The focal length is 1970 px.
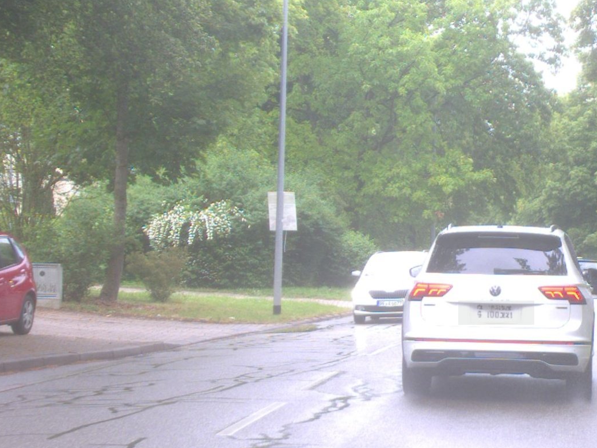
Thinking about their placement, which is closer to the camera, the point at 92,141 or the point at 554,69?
the point at 92,141

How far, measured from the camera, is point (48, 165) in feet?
141

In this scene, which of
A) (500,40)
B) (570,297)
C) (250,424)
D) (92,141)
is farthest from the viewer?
(500,40)

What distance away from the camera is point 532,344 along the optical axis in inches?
687

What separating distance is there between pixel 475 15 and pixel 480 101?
122 inches

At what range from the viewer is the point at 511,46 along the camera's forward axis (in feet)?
236

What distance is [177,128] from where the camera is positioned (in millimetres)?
41087

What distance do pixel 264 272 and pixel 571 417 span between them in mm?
41129

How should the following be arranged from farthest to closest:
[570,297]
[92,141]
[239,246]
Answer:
[239,246], [92,141], [570,297]

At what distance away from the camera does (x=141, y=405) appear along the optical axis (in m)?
17.2

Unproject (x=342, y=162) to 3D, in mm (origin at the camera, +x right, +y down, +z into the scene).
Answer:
(1573, -2209, 70741)

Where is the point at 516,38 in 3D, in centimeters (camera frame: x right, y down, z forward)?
(780, -656, 7030)

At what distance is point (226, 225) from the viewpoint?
57170mm

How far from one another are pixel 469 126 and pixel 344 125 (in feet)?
27.6

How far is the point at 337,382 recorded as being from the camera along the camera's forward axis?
1964 cm

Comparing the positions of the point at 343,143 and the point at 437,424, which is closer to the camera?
the point at 437,424

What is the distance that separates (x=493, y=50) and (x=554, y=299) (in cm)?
5325

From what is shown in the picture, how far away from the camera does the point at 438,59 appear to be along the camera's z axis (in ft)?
226

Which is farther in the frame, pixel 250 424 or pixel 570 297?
pixel 570 297

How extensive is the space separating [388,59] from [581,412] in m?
52.0

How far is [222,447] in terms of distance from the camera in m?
14.1

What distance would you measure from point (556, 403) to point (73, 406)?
4.25 m

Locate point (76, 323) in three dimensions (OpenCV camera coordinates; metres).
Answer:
(-3.59, 1.61, 32.05)
